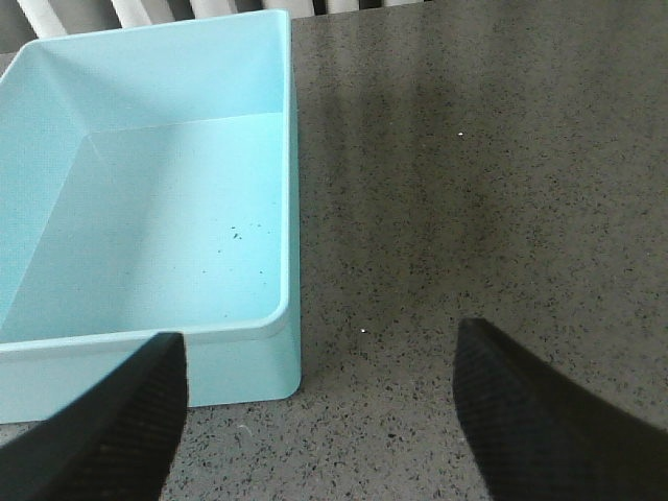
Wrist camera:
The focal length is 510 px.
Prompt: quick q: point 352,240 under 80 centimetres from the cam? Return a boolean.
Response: True

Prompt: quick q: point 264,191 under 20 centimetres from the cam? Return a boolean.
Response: False

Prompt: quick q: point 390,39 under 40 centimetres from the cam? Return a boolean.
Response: False

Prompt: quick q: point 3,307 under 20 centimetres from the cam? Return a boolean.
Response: False

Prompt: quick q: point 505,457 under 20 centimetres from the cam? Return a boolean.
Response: True

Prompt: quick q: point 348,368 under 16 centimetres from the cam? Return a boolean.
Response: False

